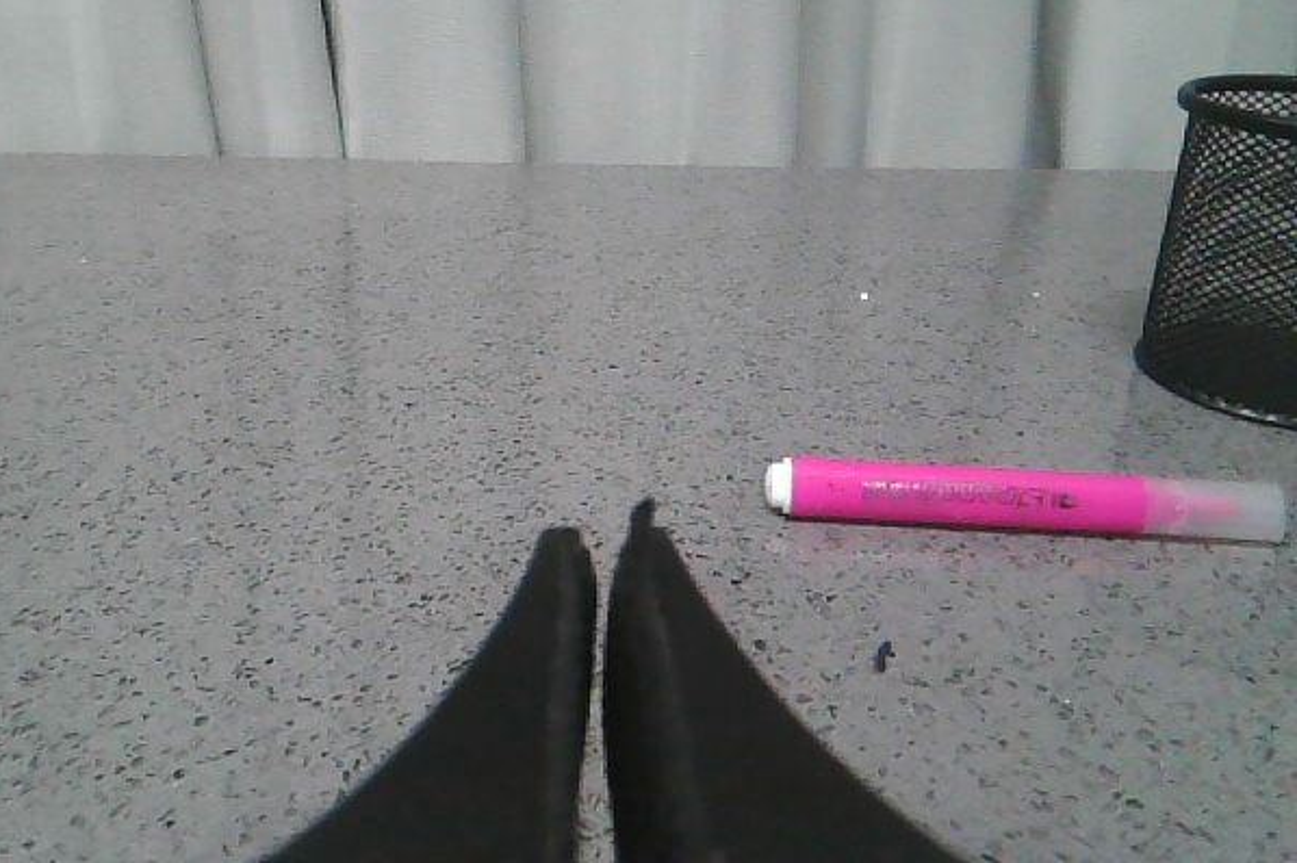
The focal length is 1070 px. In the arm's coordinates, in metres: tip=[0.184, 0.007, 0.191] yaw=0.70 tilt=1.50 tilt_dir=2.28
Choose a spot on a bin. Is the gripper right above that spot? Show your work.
Bin: pixel (1226, 246)
Spot straight below the gripper: below the picture
Gap right in the picture ≈ 0.197 m
Gap up in the picture ≈ 0.223 m
Picture right, in the arm's axes = (cos(yaw), sin(yaw)) = (cos(0.70), sin(0.70)) = (0.765, 0.644)
Picture up, in the arm's axes = (-sin(yaw), cos(yaw)) = (-0.644, 0.765)
Move = gap right × picture right + gap up × picture up = 0.197 × (0.765, 0.644) + 0.223 × (-0.644, 0.765) = (0.007, 0.297) m
Target = tip + move = (0.184, 0.007) + (0.007, 0.297) = (0.191, 0.304) m
Length of the move = √(0.007² + 0.297²) = 0.297 m
Lined up (within 0.02 m)? 0.297 ≥ 0.02, so no
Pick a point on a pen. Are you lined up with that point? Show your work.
Pen: pixel (1026, 501)
Spot straight below the gripper: below the picture
Gap right in the picture ≈ 0.109 m
Gap up in the picture ≈ 0.140 m
Picture right, in the arm's axes = (cos(yaw), sin(yaw)) = (cos(0.70), sin(0.70)) = (0.765, 0.644)
Picture up, in the arm's axes = (-sin(yaw), cos(yaw)) = (-0.644, 0.765)
Move = gap right × picture right + gap up × picture up = 0.109 × (0.765, 0.644) + 0.140 × (-0.644, 0.765) = (-0.007, 0.177) m
Target = tip + move = (0.184, 0.007) + (-0.007, 0.177) = (0.177, 0.184) m
Length of the move = √((-0.007)² + 0.177²) = 0.177 m
Lined up (within 0.02 m)? 0.177 ≥ 0.02, so no
